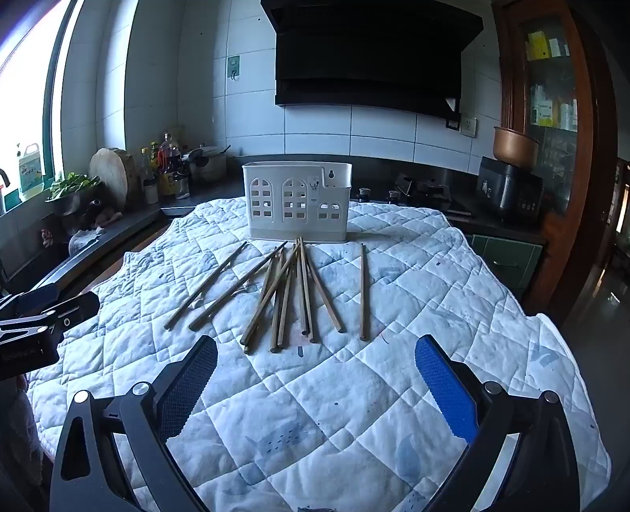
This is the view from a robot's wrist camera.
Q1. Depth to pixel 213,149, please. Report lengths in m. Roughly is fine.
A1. 1.00 m

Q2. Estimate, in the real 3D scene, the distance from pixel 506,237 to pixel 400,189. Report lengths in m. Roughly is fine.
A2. 0.48 m

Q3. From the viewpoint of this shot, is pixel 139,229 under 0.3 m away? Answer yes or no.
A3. no

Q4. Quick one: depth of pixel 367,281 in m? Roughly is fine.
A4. 0.35 m

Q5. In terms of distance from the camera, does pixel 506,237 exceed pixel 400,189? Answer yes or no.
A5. no

